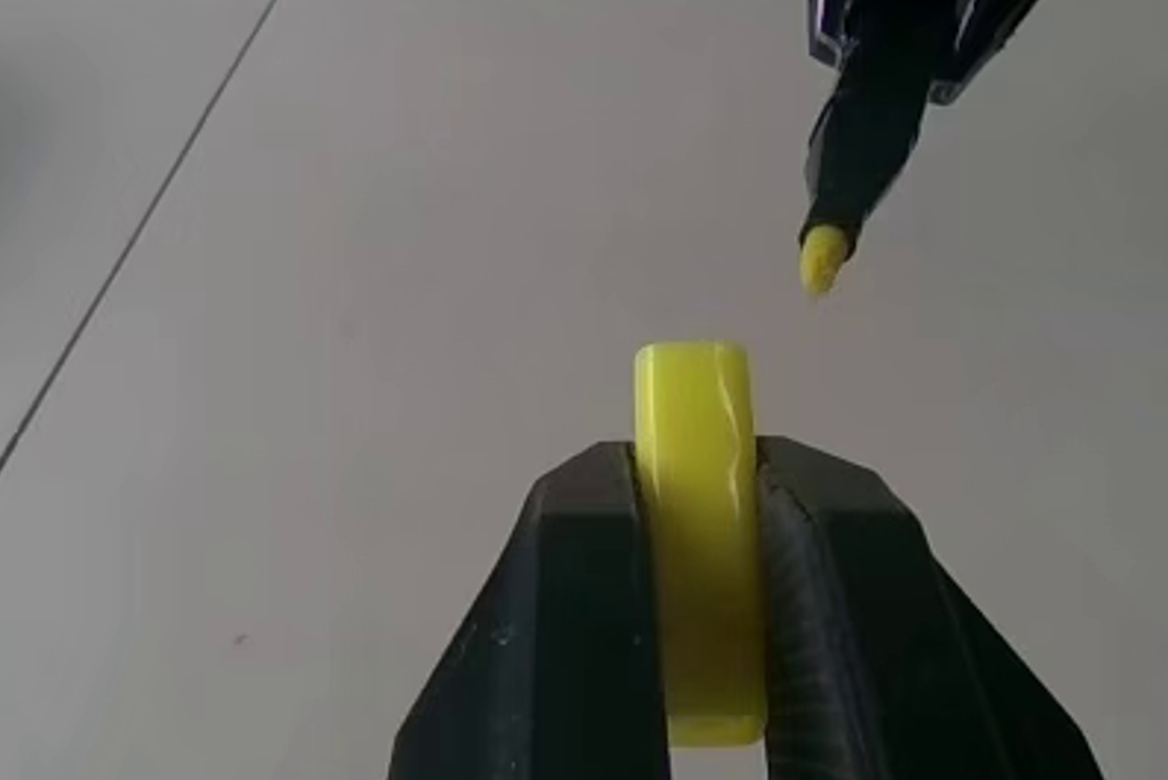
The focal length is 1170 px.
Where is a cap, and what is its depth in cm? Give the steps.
Location: (698, 534)
Opposite edges: (688, 341), (713, 747)
Size in the image = √((713 − 688)² + (747 − 341)²) = 407 px
Physical size ≈ 3.3 cm
Distance = focal length × physical size / size in the image = 1170 × 3.3 / 407 = 9.5 cm
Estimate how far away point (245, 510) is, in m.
0.260
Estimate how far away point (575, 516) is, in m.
0.078
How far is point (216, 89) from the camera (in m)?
0.377
